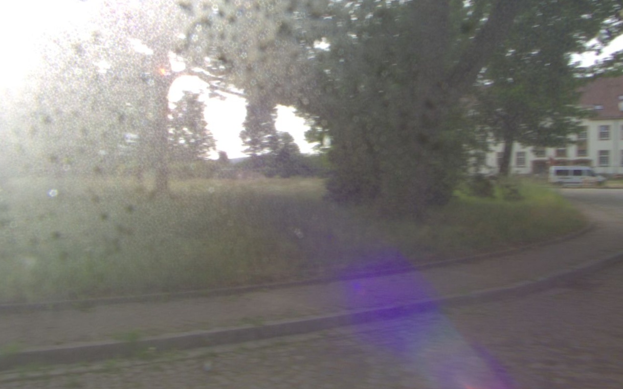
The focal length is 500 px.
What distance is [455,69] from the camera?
41.2 feet

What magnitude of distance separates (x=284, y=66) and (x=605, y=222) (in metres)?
13.4

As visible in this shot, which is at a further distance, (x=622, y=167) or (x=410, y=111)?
(x=622, y=167)

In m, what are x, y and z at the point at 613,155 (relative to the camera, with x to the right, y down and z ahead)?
(46.41, -5.90, 80.20)

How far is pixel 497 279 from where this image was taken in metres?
7.40

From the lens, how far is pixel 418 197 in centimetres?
1235

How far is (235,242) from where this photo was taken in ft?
27.9

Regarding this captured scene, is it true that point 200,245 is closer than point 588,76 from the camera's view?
Yes

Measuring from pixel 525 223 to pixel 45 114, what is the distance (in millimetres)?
29188

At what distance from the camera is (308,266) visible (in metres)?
7.32

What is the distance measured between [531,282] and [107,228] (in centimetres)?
784

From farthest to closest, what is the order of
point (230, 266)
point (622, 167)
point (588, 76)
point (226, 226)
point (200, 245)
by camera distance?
point (622, 167), point (588, 76), point (226, 226), point (200, 245), point (230, 266)

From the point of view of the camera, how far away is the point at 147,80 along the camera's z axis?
21.3 m

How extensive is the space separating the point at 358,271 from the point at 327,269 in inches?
19.6

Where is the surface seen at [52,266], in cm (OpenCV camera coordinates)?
(-326, 87, 616)

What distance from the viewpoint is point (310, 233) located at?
10167 mm

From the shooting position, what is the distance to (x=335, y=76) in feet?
41.7

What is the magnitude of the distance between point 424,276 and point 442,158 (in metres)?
6.49

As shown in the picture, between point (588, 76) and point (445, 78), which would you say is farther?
point (588, 76)

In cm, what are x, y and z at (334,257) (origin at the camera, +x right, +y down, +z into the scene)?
(35, 94, 786)

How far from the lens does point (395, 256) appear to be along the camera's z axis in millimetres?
8109

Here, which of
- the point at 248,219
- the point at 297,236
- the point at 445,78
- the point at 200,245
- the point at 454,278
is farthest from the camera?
the point at 445,78

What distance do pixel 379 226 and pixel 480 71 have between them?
17.4 ft
